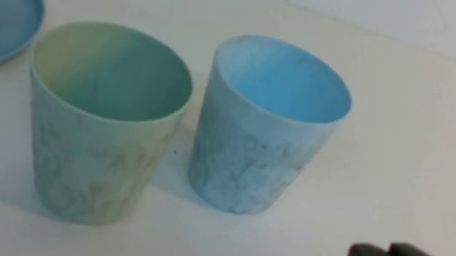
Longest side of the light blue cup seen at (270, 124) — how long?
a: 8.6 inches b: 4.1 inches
b

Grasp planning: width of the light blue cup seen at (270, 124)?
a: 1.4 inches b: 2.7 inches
b

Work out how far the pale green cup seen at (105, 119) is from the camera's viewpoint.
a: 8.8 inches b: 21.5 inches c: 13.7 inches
a

